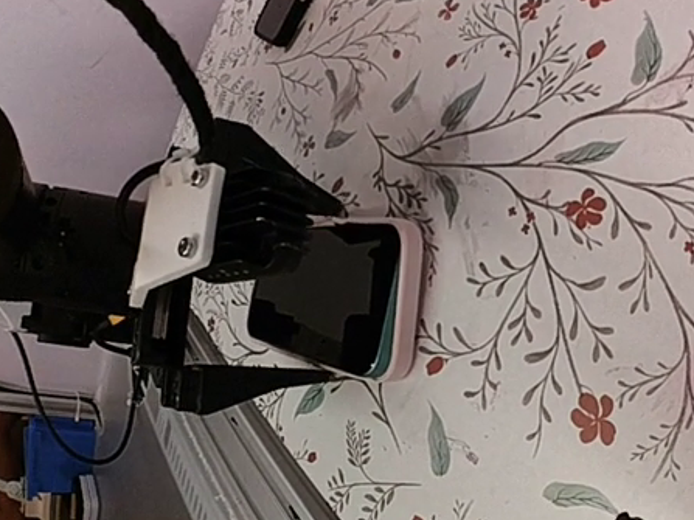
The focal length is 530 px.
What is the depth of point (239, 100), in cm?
46.2
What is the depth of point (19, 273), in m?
0.19
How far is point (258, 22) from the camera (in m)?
0.43
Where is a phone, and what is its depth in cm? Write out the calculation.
Pixel: (340, 312)
Edges: (327, 366), (343, 219)
Size in the image = sqrt((343 - 327)^2 + (366 - 219)^2) = 148 px
Real size: about 7.3 cm
Depth = focal length * real size / size in the image = 530 * 7.3 / 148 = 26.1 cm
